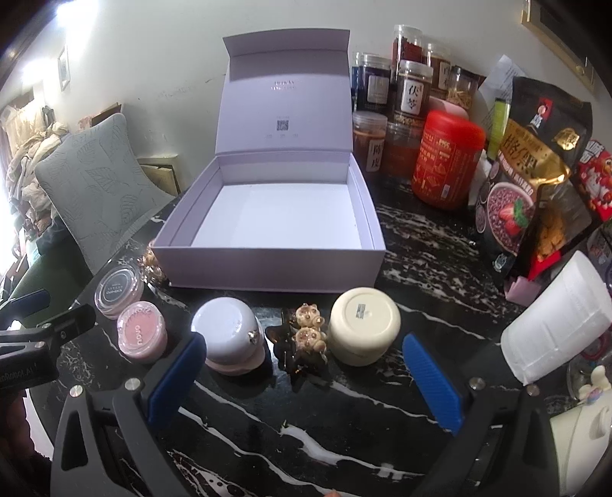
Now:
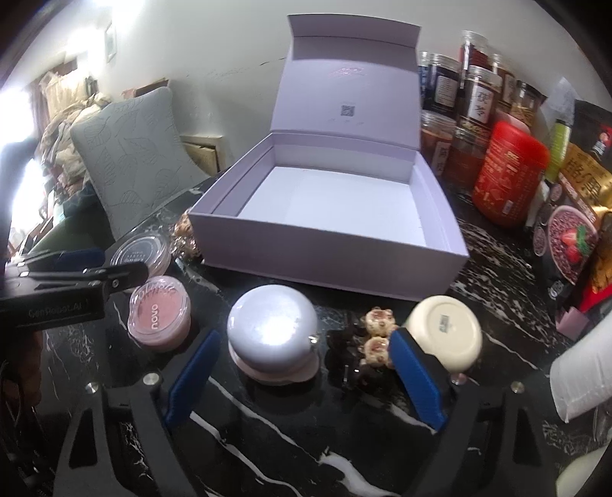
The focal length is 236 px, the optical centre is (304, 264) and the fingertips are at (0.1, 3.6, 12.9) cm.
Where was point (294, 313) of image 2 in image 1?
[236, 317]
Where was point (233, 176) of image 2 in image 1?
[186, 203]
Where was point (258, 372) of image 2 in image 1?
[219, 365]
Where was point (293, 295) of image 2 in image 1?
[237, 303]
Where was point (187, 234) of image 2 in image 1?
[154, 263]
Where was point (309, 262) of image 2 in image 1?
[252, 274]
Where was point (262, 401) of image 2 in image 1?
[230, 390]
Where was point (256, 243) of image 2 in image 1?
[207, 265]
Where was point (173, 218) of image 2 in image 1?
[141, 248]
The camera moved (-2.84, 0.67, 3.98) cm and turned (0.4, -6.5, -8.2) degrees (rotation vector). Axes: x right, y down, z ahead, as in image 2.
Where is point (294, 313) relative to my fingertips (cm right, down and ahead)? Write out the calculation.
Match in image 1: (236, 317)
Lens distortion: too large to triangulate
Depth ≈ 11.8 cm
Right of the camera = (x - centre x) * depth / focal length = (294 - 304) * 11.8 / 236 = -0.5 cm
Down from the camera = (y - centre y) * depth / focal length = (313 - 264) * 11.8 / 236 = 2.5 cm
Offset = (right, down, depth) - fingertips = (-0.5, 2.5, 11.8) - (0.1, 3.6, 12.9) = (-0.6, -1.1, -1.1) cm
Would closing now pinch that exact spot? maybe
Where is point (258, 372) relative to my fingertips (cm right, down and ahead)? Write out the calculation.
Match in image 1: (219, 365)
Lens distortion: too large to triangulate
Depth ≈ 12.0 cm
Right of the camera ≈ -2.6 cm
Down from the camera ≈ 6.0 cm
Offset = (right, down, depth) - fingertips = (-2.6, 6.0, 12.0) - (0.1, 3.6, 12.9) = (-2.7, 2.4, -0.9) cm
Would closing now pinch that exact spot? no
